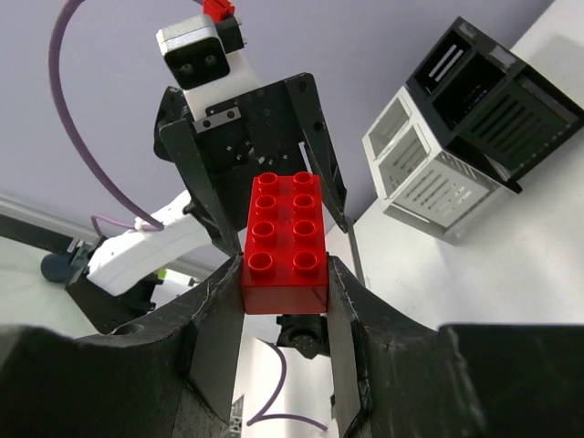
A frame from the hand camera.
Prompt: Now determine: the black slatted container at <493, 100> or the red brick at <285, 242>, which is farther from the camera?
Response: the black slatted container

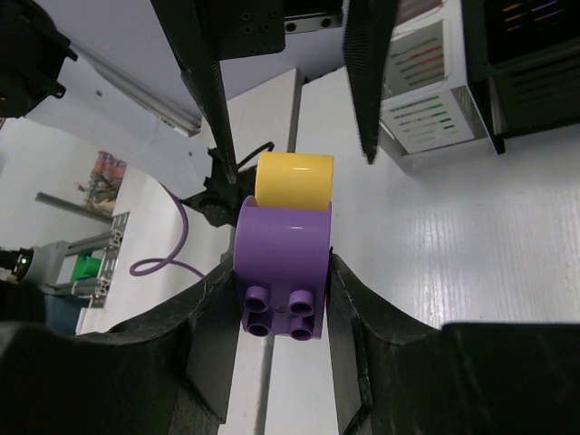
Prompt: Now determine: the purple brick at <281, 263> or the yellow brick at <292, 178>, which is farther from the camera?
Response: the yellow brick

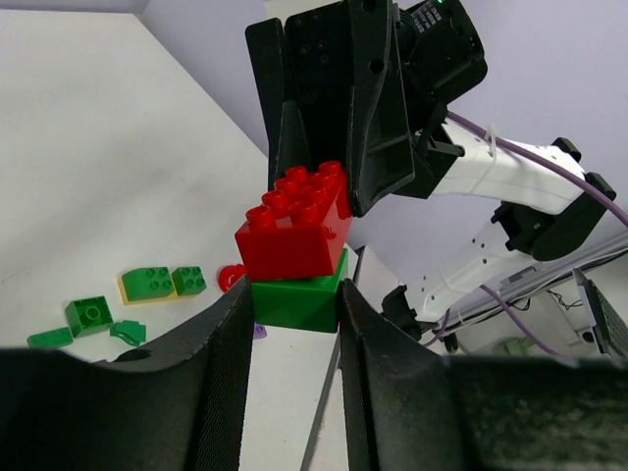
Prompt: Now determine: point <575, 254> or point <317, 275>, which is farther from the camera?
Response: point <575, 254>

